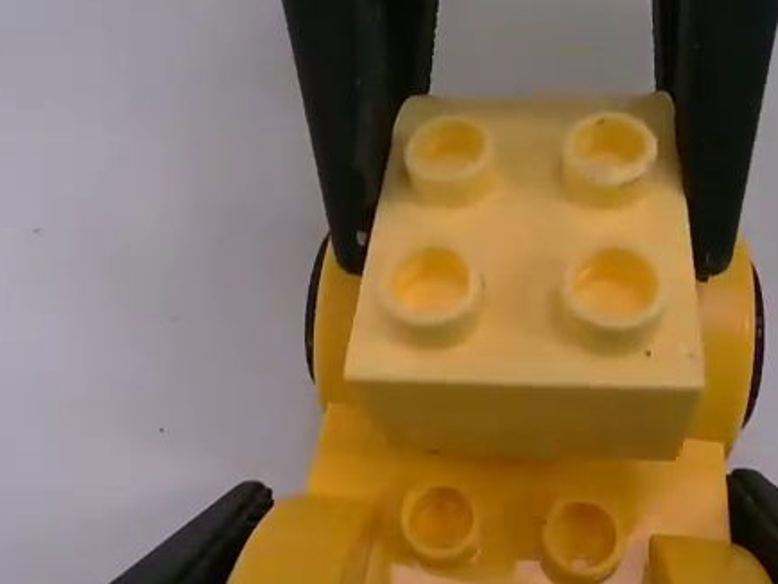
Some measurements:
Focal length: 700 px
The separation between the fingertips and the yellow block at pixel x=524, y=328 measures 38 mm.
